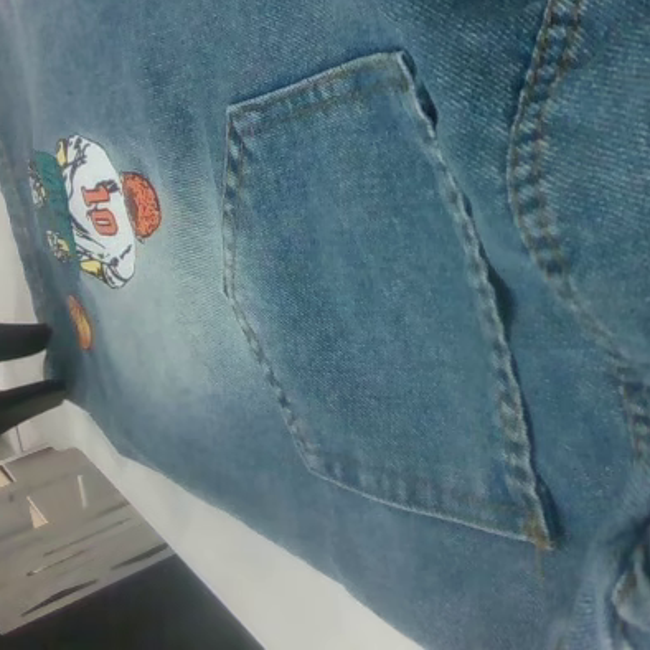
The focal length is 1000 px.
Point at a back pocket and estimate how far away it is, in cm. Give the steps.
Position in the image: (358, 291)
Edge pixels: (292, 87), (435, 515)
Span in pixels = √((435 - 292)² + (515 - 87)²) = 451 px
Physical span ≈ 12.1 cm
Distance = focal length · physical span / span in pixels = 1000 · 12.1 / 451 = 26.8 cm
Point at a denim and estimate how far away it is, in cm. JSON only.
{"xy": [520, 175], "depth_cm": 19.3}
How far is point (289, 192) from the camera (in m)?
0.287
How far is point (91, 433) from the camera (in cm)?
52.8
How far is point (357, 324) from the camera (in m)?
0.278
